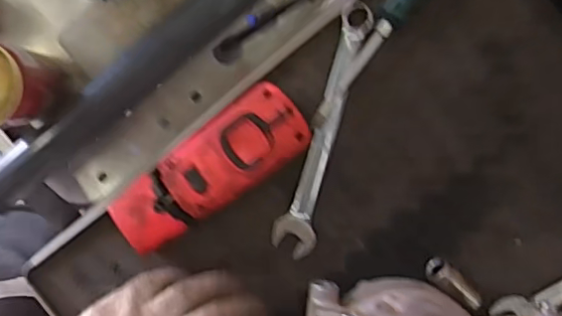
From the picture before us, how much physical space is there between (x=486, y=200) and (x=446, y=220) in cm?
3.4

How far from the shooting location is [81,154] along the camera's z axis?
52.9 cm

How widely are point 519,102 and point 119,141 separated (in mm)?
343

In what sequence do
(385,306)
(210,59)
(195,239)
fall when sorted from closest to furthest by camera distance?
1. (385,306)
2. (195,239)
3. (210,59)

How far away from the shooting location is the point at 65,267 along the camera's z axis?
0.451 m

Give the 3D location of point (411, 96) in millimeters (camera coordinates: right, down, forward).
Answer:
(99, -49, 469)

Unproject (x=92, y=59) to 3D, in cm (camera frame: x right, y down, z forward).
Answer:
(-17.5, -9.2, 50.2)

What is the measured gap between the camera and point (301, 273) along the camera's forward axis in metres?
0.474

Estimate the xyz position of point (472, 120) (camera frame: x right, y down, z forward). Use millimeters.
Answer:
(142, -30, 471)

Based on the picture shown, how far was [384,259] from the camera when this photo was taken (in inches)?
19.16

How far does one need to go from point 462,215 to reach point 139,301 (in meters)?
0.265

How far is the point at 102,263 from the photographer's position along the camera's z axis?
1.489ft

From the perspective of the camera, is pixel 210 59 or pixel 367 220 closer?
pixel 367 220

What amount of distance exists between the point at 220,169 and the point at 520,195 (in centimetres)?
23.5

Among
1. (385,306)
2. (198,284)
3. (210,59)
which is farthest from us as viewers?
(210,59)

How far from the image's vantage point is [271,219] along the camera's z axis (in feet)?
1.543

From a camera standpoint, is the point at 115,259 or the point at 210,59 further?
the point at 210,59

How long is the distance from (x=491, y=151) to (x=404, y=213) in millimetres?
80

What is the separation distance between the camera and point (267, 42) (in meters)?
0.545

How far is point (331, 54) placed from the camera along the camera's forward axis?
0.452m

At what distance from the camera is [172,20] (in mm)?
475

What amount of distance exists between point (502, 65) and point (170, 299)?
0.308 metres

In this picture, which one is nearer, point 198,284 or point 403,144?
point 198,284
